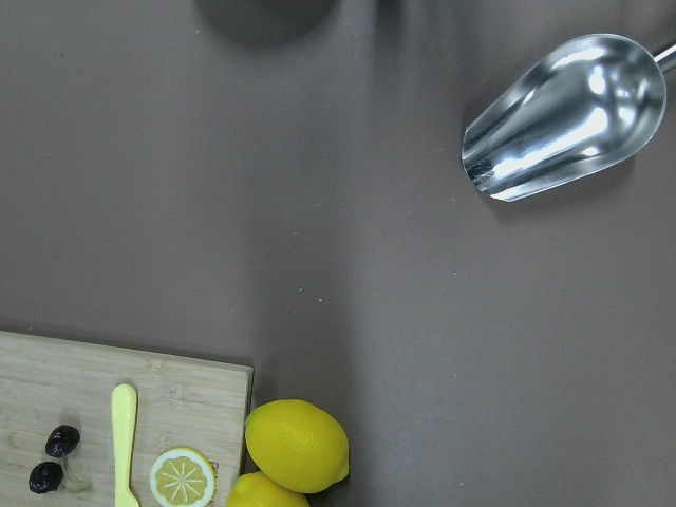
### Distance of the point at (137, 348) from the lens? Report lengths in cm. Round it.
approx. 45 centimetres

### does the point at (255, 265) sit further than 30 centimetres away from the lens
yes

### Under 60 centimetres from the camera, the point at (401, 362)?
yes

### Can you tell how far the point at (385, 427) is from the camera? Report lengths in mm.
approx. 428 millimetres

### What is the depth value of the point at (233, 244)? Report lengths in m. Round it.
approx. 0.44 metres

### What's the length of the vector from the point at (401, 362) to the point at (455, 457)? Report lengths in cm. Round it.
approx. 9 centimetres

